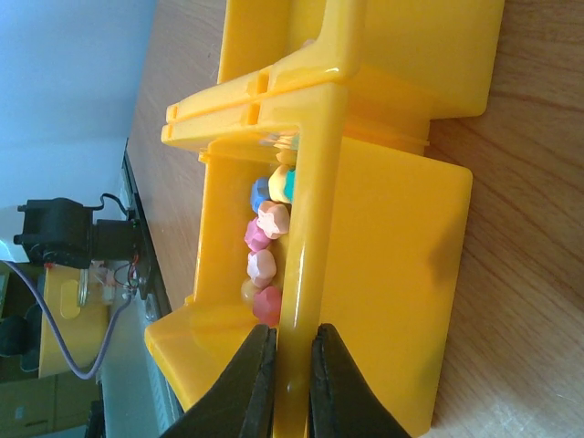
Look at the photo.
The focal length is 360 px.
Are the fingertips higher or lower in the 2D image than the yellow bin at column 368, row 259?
lower
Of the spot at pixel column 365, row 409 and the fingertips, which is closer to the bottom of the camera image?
the spot at pixel column 365, row 409
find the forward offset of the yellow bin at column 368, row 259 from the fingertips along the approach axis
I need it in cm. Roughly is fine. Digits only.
2
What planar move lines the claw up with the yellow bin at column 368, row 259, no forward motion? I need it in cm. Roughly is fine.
right 2 and up 2
